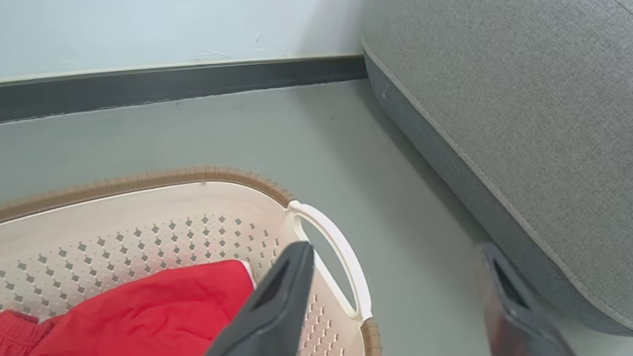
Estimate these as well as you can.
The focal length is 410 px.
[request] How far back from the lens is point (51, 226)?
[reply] 291 millimeters
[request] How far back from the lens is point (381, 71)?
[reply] 552 millimeters
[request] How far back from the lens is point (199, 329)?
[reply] 341 millimeters
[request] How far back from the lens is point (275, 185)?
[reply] 330 millimeters
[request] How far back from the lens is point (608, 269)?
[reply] 331 millimeters
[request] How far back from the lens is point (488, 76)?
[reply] 414 millimeters
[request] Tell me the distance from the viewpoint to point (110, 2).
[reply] 485 millimeters
